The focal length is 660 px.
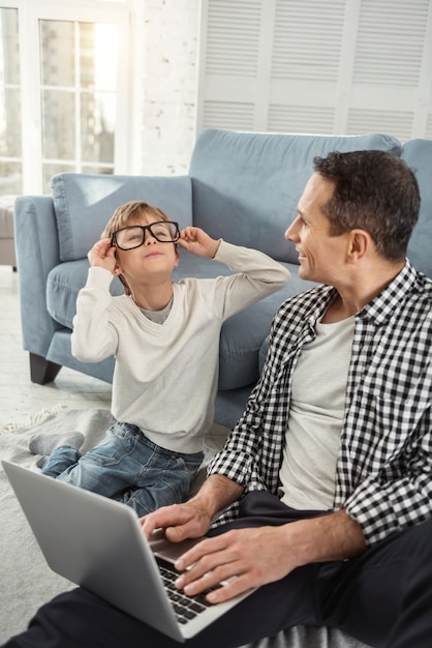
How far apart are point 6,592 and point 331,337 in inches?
33.1

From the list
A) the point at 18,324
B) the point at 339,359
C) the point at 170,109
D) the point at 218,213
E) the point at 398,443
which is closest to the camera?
the point at 398,443

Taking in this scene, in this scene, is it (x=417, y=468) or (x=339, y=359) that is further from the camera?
(x=339, y=359)

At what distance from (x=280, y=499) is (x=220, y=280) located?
666mm

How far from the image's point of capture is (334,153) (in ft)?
3.86

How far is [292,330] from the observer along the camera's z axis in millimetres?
1291

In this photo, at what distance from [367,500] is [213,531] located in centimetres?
31

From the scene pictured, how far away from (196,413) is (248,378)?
256 mm

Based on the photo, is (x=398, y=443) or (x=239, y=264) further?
(x=239, y=264)

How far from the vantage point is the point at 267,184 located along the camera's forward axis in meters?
2.52

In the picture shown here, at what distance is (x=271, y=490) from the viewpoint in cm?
129

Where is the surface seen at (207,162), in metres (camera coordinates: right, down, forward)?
(-0.04, -0.68, 2.75)

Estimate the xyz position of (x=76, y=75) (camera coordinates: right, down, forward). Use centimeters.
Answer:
(-105, -188, 495)

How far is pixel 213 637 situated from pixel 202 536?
200 mm

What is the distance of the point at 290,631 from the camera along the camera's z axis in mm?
1223

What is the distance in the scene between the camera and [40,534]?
101cm

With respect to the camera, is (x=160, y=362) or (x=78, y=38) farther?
(x=78, y=38)

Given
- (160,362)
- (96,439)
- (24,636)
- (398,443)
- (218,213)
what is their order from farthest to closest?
(218,213) > (96,439) > (160,362) > (398,443) > (24,636)

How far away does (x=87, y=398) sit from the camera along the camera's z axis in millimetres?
2402

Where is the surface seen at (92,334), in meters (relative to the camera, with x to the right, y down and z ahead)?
(-0.29, 0.03, 1.54)

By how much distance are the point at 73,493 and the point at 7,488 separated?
1018 millimetres

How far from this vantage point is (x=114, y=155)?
508 cm

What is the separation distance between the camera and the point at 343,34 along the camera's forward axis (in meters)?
4.29
